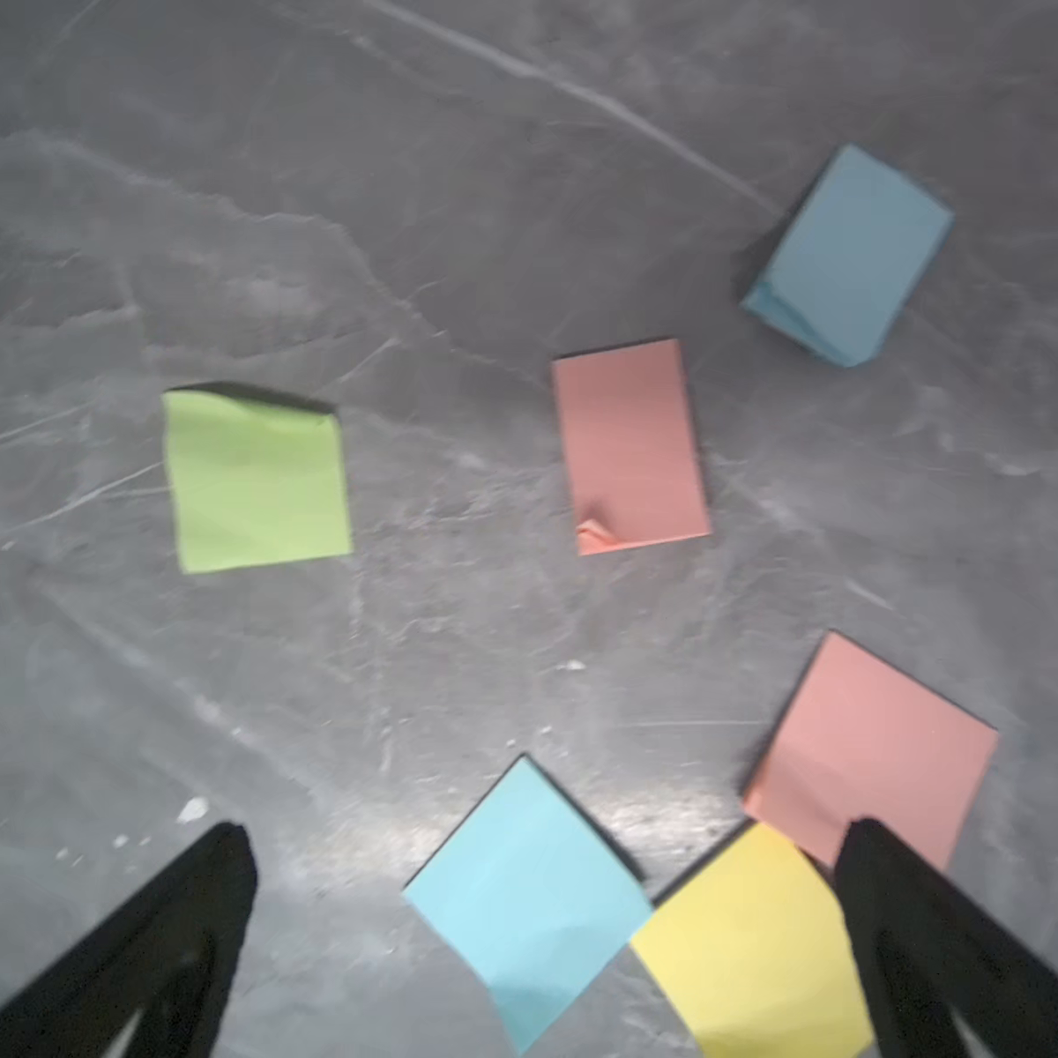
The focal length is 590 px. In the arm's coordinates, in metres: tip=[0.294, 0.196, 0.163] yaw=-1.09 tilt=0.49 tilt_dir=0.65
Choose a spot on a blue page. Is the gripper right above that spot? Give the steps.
Blue page: at (531, 897)
Going straight down, the gripper lands at: (567, 655)
Error right in the picture ≈ -0.015 m
Error up in the picture ≈ -0.095 m
Picture right, in the arm's axes = (cos(yaw), sin(yaw)) = (cos(-1.09), sin(-1.09)) = (0.462, -0.887)
Picture up, in the arm's axes = (-sin(yaw), cos(yaw)) = (0.887, 0.462)
Move = error right × picture right + error up × picture up = -0.015 × (0.462, -0.887) + (-0.095) × (0.887, 0.462) = (-0.091, -0.031) m
Goal = tip + move = (0.294, 0.196) + (-0.091, -0.031) = (0.203, 0.165) m
Distance to move = √((-0.091)² + (-0.031)²) = 0.096 m
Lined up (within 0.02 m)? 0.096 ≥ 0.02, so no
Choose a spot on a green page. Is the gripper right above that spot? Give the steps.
Green page: at (254, 465)
Going straight down, the gripper lands at: (567, 655)
Error right in the picture ≈ -0.135 m
Error up in the picture ≈ 0.074 m
Picture right, in the arm's axes = (cos(yaw), sin(yaw)) = (cos(-1.09), sin(-1.09)) = (0.462, -0.887)
Picture up, in the arm's axes = (-sin(yaw), cos(yaw)) = (0.887, 0.462)
Move = error right × picture right + error up × picture up = -0.135 × (0.462, -0.887) + 0.074 × (0.887, 0.462) = (0.003, 0.154) m
Goal = tip + move = (0.294, 0.196) + (0.003, 0.154) = (0.297, 0.350) m
Distance to move = √(0.003² + 0.154²) = 0.154 m
Lined up (within 0.02 m)? 0.154 ≥ 0.02, so no
